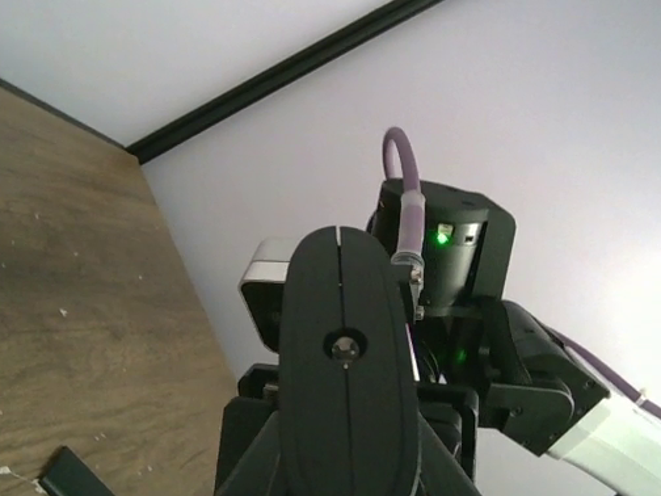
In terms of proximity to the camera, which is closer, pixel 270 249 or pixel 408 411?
pixel 408 411

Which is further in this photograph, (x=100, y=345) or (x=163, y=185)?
(x=163, y=185)

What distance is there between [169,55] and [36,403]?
0.498 meters

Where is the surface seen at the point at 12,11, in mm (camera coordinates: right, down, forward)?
(-330, -245, 537)

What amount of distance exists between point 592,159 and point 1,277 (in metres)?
0.774

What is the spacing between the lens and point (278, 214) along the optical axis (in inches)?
33.24

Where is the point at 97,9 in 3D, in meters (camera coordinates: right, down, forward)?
(-0.263, -0.269, 0.584)

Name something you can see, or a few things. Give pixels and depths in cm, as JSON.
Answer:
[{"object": "remote control", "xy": [79, 491], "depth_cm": 38.4}]

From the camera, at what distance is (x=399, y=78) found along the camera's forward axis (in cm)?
84.0

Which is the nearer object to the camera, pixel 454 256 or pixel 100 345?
pixel 454 256

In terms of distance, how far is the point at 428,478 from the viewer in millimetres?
62

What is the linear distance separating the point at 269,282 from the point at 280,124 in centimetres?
72.9

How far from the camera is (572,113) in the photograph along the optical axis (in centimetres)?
78.8

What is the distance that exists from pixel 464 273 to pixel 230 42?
60.8 cm

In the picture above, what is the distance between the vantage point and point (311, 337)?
65 mm

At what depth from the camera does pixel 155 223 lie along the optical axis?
0.778 metres

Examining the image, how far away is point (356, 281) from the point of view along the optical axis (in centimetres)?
7.1

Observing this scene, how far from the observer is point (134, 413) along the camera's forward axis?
503 millimetres
